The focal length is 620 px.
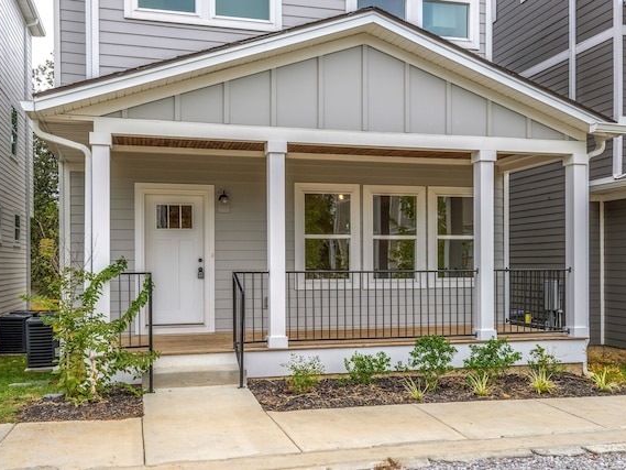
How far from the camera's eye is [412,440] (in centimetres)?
496

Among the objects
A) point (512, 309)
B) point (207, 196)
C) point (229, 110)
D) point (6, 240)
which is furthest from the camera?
point (6, 240)

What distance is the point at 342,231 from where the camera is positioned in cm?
894

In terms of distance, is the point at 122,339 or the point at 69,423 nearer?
the point at 69,423

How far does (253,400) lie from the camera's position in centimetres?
619

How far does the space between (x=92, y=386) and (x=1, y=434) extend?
1.07 metres

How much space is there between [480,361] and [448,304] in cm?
243

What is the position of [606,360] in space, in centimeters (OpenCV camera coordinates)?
(467, 200, 976)

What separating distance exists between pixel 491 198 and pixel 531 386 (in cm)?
230

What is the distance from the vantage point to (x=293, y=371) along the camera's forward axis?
694 cm

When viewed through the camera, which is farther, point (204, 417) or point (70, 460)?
point (204, 417)

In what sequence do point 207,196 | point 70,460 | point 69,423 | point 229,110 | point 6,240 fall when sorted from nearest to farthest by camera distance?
point 70,460
point 69,423
point 229,110
point 207,196
point 6,240

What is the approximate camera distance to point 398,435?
512cm

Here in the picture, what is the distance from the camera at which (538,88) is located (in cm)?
746

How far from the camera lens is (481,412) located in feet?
19.4

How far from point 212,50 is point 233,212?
2579mm

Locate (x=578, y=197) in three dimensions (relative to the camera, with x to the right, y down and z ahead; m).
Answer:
(3.41, -0.48, 7.90)

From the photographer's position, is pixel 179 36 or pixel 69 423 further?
pixel 179 36

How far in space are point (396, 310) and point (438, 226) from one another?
1.44 m

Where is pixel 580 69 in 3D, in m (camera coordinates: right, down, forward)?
(4.76, -2.94, 10.92)

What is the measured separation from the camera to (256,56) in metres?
6.84

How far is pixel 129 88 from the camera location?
643 centimetres

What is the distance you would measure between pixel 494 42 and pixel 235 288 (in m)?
9.08
